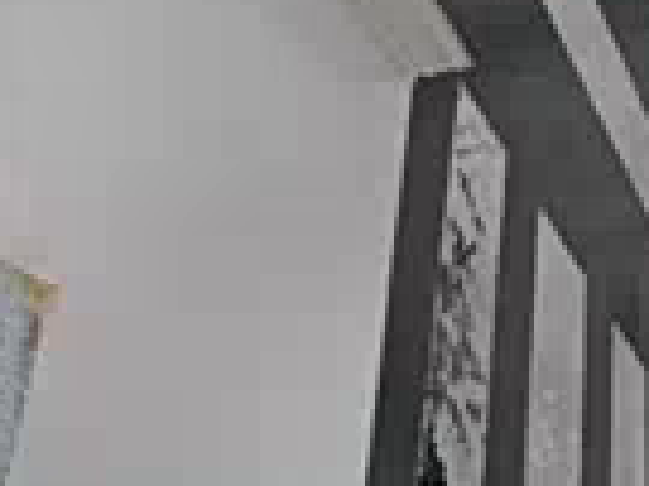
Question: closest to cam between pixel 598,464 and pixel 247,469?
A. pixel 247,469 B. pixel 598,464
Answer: A

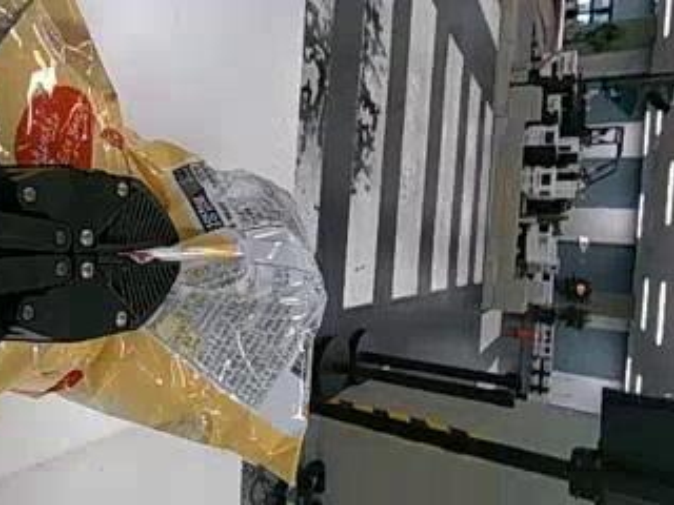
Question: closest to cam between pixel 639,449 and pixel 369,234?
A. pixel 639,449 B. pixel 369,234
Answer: A

